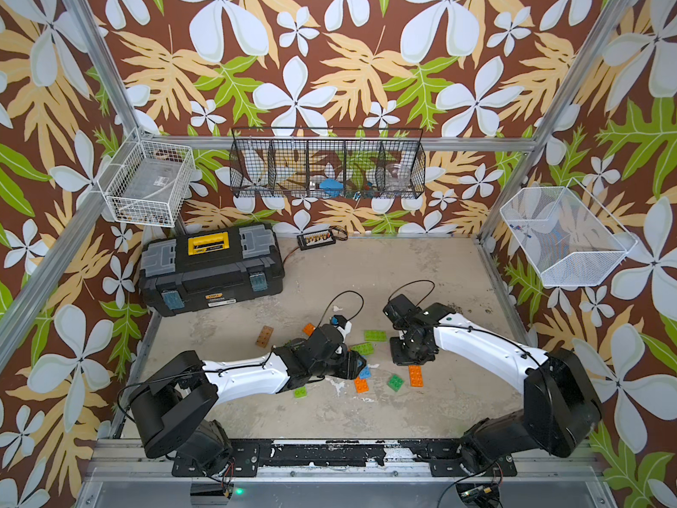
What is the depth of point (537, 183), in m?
0.973
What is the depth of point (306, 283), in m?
1.102
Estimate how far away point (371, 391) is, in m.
0.864
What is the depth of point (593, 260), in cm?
76.9
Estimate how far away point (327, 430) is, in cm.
80.9
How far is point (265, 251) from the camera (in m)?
0.949
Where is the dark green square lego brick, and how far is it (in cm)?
(394, 382), 86.3 cm
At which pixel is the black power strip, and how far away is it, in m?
(325, 238), 1.207 m
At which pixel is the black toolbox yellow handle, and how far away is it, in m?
(191, 271), 0.904 m
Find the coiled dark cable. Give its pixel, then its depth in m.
(330, 228), 1.238 m
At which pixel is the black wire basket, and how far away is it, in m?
(296, 162), 1.008 m
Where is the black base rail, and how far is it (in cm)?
(453, 457), 75.8 cm
